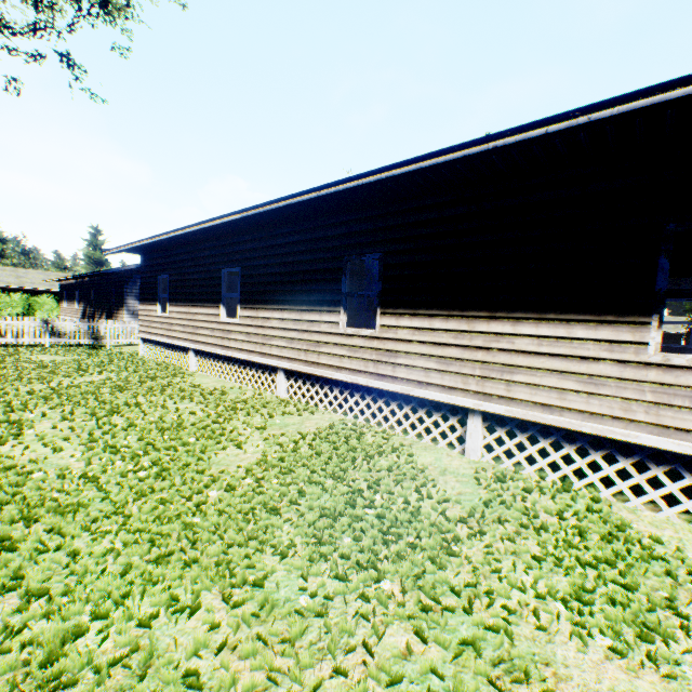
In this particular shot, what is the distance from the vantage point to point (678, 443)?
3.90 metres

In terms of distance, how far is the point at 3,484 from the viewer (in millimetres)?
3986

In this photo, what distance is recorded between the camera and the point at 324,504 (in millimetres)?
4039

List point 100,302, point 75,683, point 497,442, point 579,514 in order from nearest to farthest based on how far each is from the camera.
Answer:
point 75,683 < point 579,514 < point 497,442 < point 100,302

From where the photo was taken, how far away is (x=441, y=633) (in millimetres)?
2354

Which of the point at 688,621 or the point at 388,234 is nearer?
the point at 688,621

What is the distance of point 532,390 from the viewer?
498 centimetres

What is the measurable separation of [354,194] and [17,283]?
45619 mm

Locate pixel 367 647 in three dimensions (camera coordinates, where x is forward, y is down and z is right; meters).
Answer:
(2.26, 1.97, 0.14)

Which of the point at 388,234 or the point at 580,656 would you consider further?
the point at 388,234

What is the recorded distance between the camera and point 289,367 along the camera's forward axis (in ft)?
27.6

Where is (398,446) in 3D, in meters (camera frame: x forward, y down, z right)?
(5.89, 1.70, 0.89)

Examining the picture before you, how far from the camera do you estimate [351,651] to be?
2260mm

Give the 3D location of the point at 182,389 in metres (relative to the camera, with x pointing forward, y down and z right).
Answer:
(8.93, 1.13, -4.23)

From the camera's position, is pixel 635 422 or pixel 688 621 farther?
pixel 635 422

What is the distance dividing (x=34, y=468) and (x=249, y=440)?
2.77 metres

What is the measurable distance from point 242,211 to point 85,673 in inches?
290

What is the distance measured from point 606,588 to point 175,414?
22.4 ft

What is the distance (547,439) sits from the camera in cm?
493

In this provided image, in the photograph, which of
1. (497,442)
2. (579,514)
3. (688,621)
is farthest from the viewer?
(497,442)

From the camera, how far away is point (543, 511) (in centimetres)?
409

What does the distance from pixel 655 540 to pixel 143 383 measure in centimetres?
1077

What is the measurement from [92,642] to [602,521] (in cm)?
483
